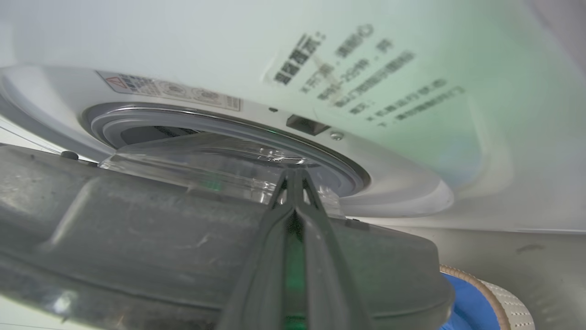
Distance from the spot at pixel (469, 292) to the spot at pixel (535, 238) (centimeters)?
approx. 15.2 cm

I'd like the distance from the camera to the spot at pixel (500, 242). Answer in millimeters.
approx. 401 mm

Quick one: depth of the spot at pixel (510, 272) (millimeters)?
approx. 378 mm

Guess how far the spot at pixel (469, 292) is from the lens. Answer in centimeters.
approx. 35.4 cm

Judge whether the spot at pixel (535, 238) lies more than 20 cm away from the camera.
yes

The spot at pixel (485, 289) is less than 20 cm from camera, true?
no

